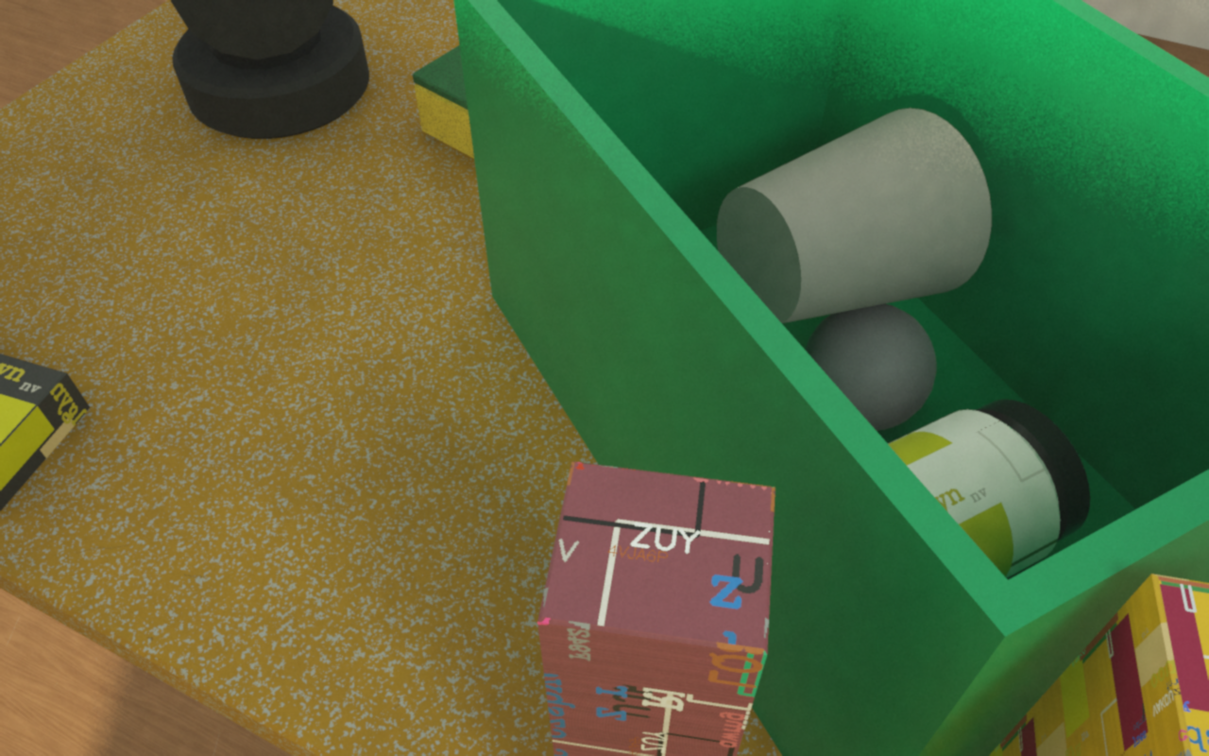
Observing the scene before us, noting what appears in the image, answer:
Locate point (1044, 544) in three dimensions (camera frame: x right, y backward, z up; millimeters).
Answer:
(161, -353, -61)

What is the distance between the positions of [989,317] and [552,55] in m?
0.232

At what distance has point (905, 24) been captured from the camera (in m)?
0.427

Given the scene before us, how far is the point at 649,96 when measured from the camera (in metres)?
0.440

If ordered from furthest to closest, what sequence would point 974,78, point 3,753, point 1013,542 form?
point 3,753 > point 974,78 > point 1013,542

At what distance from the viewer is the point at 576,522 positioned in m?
0.199

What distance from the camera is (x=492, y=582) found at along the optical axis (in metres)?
0.390

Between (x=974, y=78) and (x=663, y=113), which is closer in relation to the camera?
(x=974, y=78)

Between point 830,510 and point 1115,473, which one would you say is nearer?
point 830,510

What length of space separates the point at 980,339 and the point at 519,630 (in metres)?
0.256

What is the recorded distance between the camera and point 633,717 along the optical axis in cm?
21.6

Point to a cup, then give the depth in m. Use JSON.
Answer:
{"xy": [861, 219], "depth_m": 0.366}

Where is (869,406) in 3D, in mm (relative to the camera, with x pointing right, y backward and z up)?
(111, -401, -12)

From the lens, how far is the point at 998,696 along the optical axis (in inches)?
9.60

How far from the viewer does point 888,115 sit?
404 millimetres

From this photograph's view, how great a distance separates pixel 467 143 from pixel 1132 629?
17.73 inches

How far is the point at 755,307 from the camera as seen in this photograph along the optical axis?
0.254 m

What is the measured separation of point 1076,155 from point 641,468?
0.206 metres
